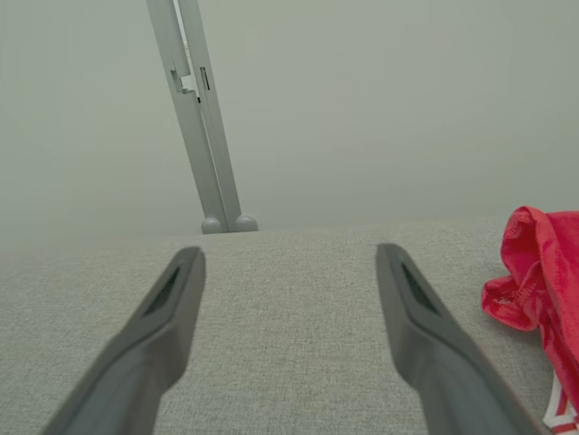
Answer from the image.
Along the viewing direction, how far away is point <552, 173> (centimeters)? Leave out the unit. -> 67.7
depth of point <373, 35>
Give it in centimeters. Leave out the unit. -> 62.5
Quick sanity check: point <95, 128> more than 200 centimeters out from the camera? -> no
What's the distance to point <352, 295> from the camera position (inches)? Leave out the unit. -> 13.2
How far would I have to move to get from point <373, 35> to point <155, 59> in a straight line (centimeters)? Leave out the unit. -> 34.2
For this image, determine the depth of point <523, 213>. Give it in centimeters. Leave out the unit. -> 27.2
